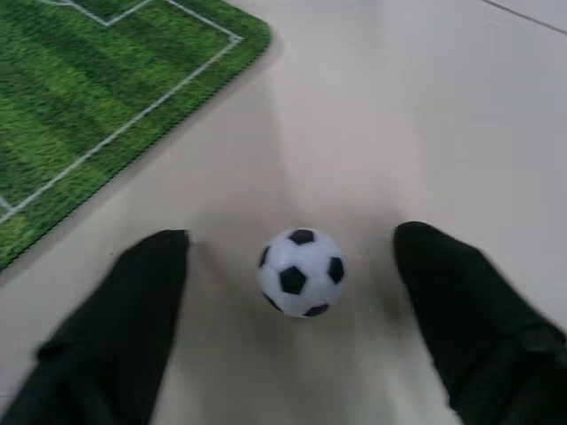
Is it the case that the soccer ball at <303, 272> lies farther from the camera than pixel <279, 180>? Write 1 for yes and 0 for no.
0
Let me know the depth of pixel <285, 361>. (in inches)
3.6 inches.
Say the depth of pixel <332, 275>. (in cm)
8.6 centimetres.
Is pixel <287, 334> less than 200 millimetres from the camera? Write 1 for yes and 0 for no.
1
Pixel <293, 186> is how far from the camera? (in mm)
116 millimetres.
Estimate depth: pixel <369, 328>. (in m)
0.097 metres.
